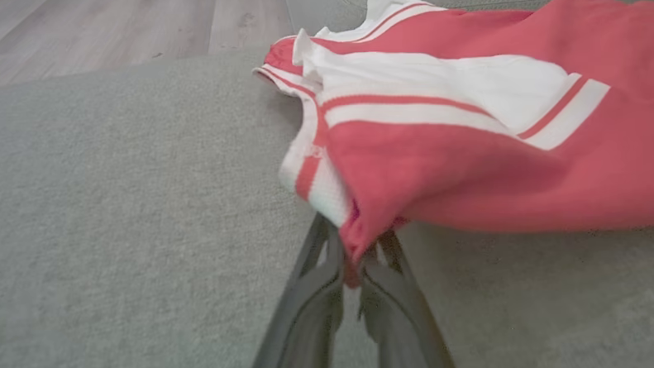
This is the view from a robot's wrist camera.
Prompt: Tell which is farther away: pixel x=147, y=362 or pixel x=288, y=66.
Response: Pixel x=288, y=66 is the more distant one.

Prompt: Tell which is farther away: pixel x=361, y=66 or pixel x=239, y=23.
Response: Pixel x=239, y=23 is the more distant one.

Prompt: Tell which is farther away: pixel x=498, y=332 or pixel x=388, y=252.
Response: Pixel x=498, y=332 is the more distant one.

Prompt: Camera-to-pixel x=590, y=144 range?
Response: Looks like 6.1 in.

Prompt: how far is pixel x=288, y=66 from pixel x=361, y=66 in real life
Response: Roughly 1.8 in.

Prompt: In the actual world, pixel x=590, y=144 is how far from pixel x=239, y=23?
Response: Roughly 54.6 in in a straight line.

